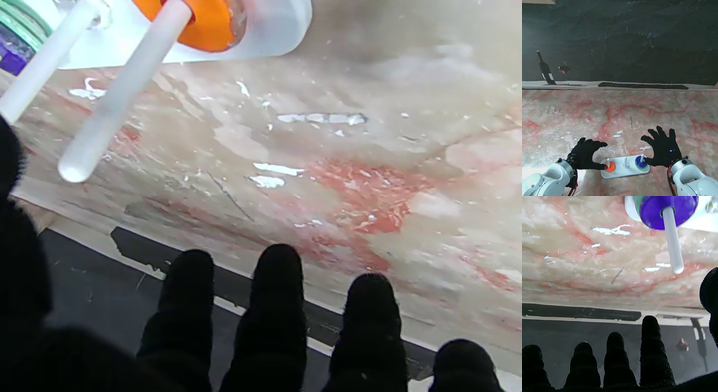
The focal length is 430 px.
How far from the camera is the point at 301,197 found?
336 mm

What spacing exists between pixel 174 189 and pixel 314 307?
0.265 meters

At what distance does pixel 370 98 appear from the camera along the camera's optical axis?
0.201m

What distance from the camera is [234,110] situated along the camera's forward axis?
0.849ft

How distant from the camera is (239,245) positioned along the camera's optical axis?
1.773 feet

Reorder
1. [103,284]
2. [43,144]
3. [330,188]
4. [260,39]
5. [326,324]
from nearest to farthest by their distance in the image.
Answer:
[260,39], [330,188], [43,144], [326,324], [103,284]

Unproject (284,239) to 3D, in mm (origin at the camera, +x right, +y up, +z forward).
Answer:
(24, -44, 448)

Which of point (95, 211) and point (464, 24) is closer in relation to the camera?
point (464, 24)

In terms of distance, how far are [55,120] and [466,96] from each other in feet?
1.116

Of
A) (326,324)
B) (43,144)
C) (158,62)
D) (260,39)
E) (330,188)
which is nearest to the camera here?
(158,62)

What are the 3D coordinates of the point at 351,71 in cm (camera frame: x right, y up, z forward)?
(3.9, 5.4, 19.0)

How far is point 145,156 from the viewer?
0.390 meters

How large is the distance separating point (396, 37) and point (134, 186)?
38.3 centimetres

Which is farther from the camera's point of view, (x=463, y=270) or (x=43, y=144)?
(x=43, y=144)

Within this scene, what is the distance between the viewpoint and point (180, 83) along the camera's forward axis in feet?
0.833

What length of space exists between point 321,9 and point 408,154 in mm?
98

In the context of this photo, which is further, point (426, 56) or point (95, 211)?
point (95, 211)

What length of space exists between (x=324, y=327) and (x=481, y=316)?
0.705 feet

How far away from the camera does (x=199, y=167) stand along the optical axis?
1.192ft

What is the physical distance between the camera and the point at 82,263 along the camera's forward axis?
747mm

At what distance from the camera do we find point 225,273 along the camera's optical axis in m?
0.661

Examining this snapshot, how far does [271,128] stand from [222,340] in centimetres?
45.9

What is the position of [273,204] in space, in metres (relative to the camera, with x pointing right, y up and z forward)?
(0.011, -0.007, 0.372)
